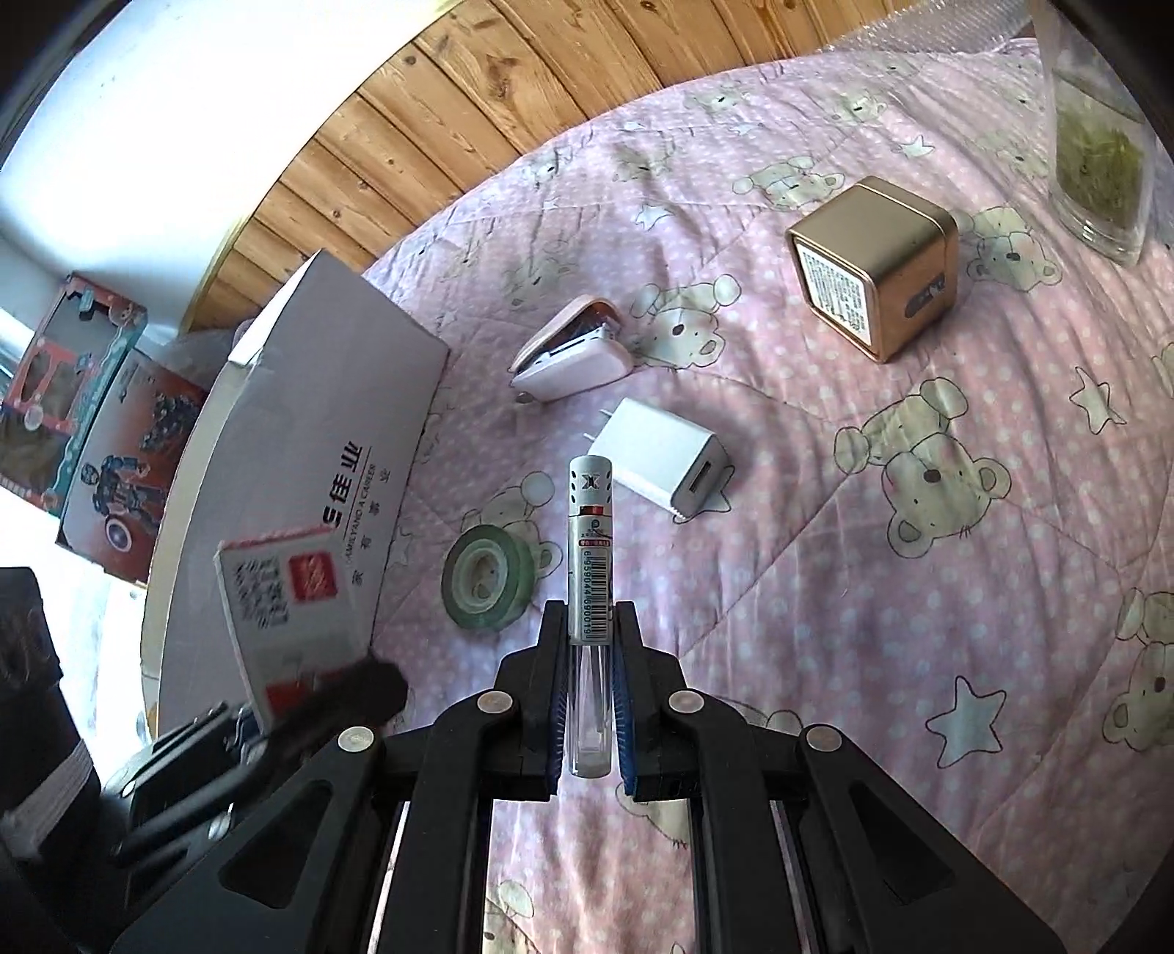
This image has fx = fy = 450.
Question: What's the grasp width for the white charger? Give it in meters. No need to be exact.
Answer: 0.03

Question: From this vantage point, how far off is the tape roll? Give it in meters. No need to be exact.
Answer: 0.19

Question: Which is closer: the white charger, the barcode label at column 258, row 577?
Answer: barcode label

